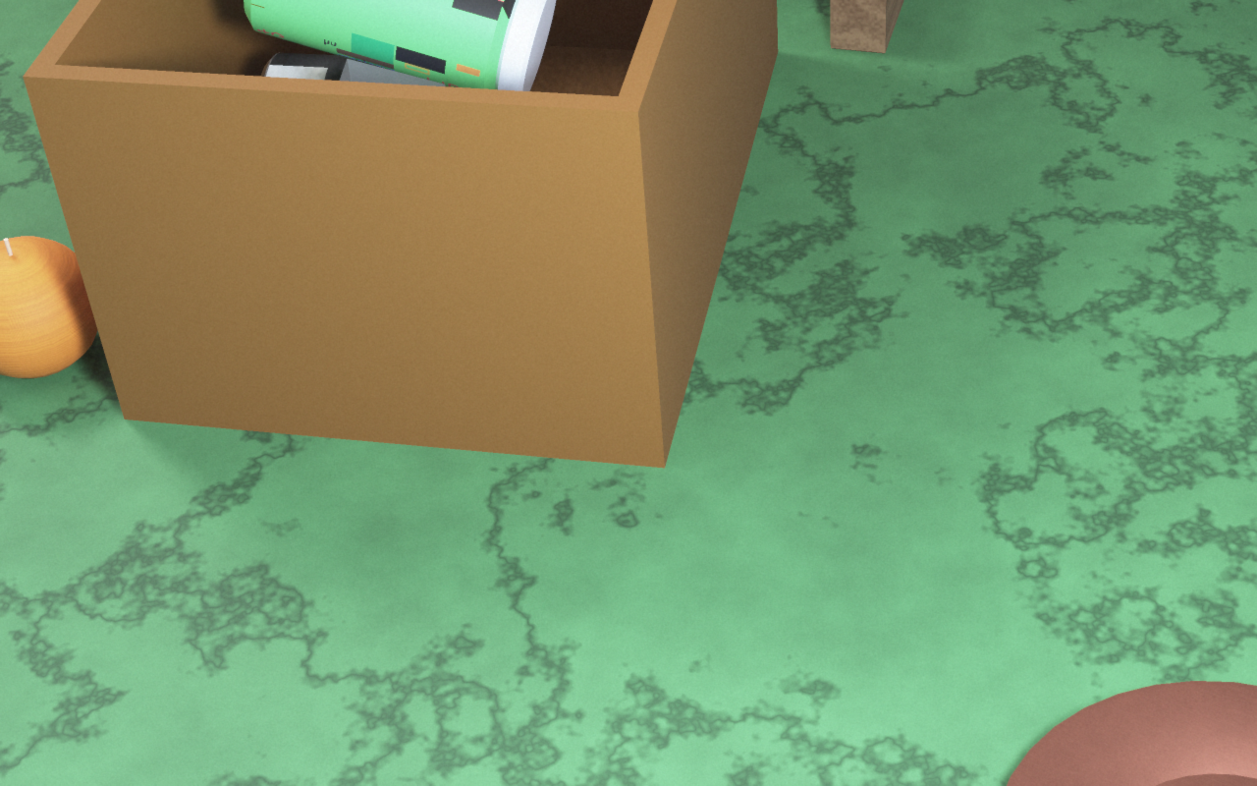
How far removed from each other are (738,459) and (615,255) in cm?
14.7

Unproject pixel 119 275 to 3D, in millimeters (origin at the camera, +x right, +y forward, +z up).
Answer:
(-261, 1096, 60)

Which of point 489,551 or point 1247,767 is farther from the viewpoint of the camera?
point 489,551

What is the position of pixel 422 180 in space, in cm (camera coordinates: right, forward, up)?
(-9.8, 101.5, 10.1)

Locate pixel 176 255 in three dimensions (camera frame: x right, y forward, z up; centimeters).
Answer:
(-22.8, 107.9, 6.9)

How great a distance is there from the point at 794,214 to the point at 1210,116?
0.27 meters

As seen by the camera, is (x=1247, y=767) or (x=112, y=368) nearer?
(x=1247, y=767)

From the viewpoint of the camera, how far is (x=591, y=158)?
3.238ft

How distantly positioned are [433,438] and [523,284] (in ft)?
0.41

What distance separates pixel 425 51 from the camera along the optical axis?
1115 millimetres

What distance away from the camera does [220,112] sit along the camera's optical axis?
3.322 feet

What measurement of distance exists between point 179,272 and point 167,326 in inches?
1.56

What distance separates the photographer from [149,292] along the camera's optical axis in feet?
3.61

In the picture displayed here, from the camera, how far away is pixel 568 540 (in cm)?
107.4

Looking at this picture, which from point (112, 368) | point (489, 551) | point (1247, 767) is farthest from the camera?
point (112, 368)

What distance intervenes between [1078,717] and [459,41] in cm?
46.2

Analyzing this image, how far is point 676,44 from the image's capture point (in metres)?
1.04

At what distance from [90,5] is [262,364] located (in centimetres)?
20.0

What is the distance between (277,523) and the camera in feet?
3.60

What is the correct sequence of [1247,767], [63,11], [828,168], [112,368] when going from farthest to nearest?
[63,11] > [828,168] > [112,368] > [1247,767]

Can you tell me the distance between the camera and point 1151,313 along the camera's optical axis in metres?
1.18

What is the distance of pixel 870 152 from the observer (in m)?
1.31
